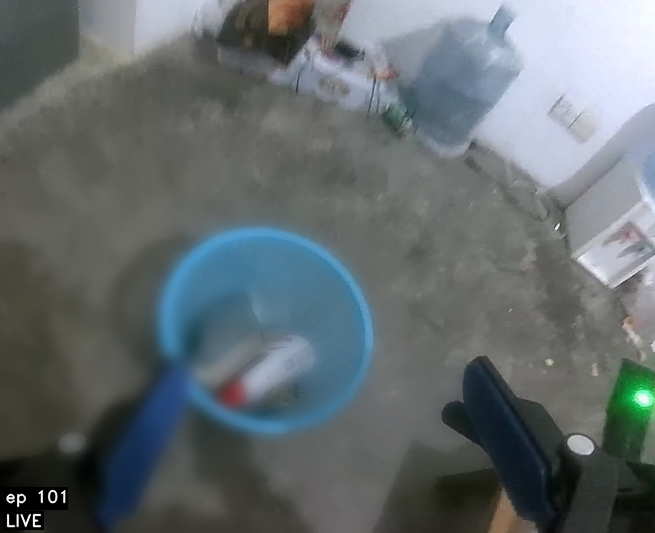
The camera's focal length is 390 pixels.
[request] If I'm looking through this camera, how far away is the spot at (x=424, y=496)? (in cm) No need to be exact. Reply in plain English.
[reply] It's 59 centimetres away.
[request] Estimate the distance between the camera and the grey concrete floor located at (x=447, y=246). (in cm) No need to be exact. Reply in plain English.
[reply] 91 centimetres.
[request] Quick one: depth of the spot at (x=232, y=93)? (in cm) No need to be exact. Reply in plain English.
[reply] Estimated at 92 centimetres.
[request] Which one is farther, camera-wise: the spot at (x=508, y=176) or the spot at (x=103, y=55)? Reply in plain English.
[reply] The spot at (x=508, y=176), I'd say.
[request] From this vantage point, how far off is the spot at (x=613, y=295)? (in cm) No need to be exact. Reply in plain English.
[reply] The camera is 116 centimetres from the spot at (x=613, y=295).
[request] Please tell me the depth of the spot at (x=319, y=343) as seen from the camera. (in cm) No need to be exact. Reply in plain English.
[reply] Around 55 centimetres.
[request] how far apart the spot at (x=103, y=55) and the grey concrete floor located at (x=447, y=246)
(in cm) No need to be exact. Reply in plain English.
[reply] Close to 106 centimetres.
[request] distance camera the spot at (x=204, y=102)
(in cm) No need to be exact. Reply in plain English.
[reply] It's about 88 centimetres away.
